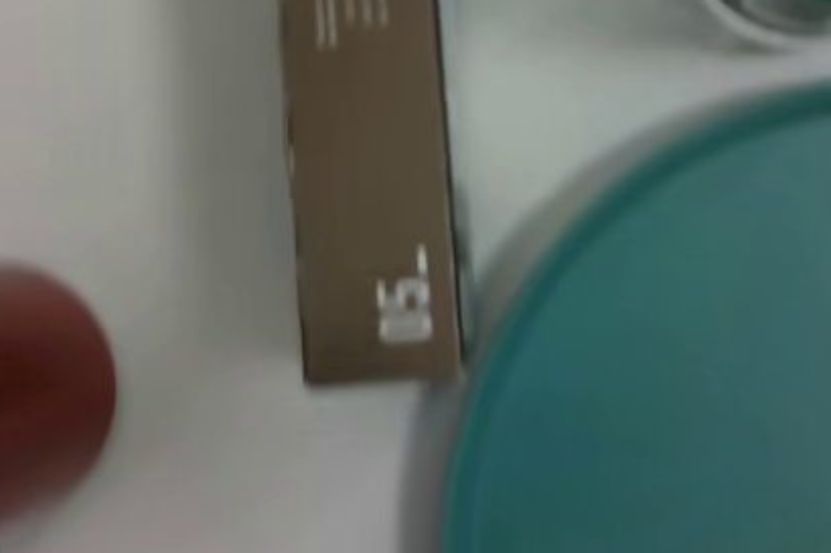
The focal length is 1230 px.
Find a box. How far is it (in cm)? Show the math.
Location: (367, 25)
Edges: (281, 34), (441, 22)
Span in pixels = √((441 − 281)² + (34 − 22)²) = 160 px
Real span ≈ 3.3 cm
Distance from the camera = focal length × real span / span in pixels = 1230 × 3.3 / 160 = 25.4 cm
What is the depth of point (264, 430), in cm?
30.2
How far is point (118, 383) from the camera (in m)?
0.309
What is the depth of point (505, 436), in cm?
29.6
